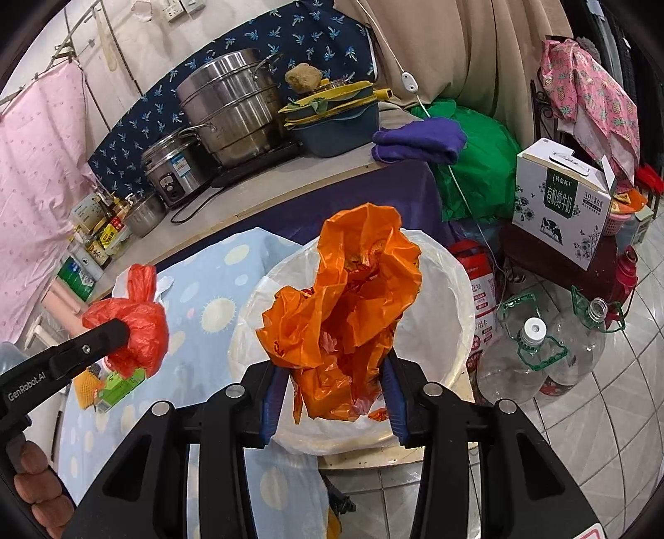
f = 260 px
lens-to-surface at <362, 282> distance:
96 millimeters.
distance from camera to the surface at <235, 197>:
584 millimeters.
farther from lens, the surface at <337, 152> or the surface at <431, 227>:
The surface at <431, 227>.
